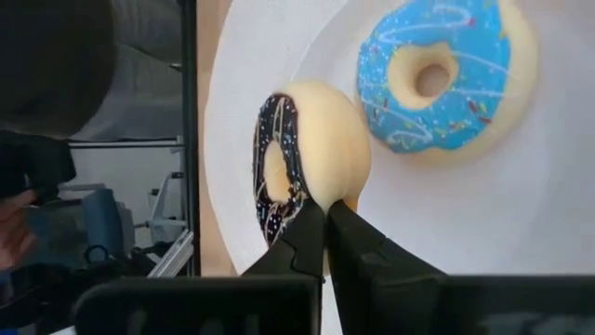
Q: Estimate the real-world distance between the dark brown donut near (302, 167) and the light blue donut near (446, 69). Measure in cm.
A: ~8.6 centimeters
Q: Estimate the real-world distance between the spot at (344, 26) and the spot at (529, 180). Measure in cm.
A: ~13.4 centimeters
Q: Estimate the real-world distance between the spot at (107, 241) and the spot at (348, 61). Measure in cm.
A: ~177.0 centimeters
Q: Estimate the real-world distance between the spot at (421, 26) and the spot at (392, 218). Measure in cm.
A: ~10.7 centimeters
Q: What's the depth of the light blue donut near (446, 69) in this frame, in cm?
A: ~13.6 centimeters
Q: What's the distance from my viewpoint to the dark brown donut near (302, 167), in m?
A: ~0.104 meters
